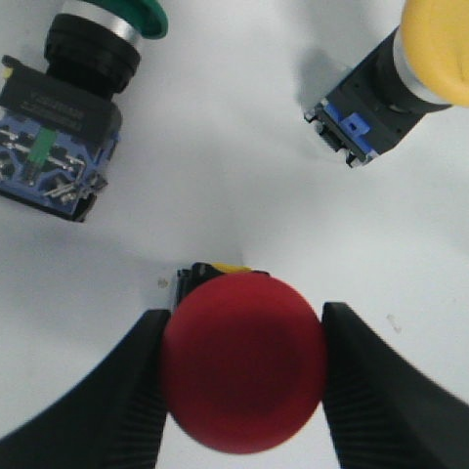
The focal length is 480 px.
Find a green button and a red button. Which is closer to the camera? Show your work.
Green button: pixel (63, 118), depth ≈ 15.9 cm
Red button: pixel (242, 375), depth ≈ 9.6 cm
Depths: 9.6 < 15.9
Closer: red button
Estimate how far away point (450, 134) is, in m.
0.225
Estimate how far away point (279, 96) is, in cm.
21.0
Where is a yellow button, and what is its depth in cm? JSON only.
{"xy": [465, 49], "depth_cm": 12.7}
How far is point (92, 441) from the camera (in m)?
0.066
